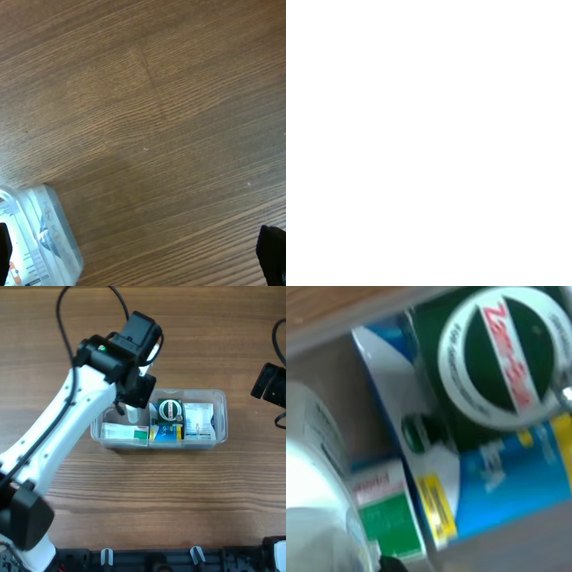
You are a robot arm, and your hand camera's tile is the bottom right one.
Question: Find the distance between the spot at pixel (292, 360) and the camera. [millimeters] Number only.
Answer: 251

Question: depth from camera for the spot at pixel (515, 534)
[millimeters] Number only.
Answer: 299

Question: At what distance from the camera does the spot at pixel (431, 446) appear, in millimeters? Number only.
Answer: 238

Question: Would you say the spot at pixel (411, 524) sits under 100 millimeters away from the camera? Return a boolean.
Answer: false

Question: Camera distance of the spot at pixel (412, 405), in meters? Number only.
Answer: 0.236

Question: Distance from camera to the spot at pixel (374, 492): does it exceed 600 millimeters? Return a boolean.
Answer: false

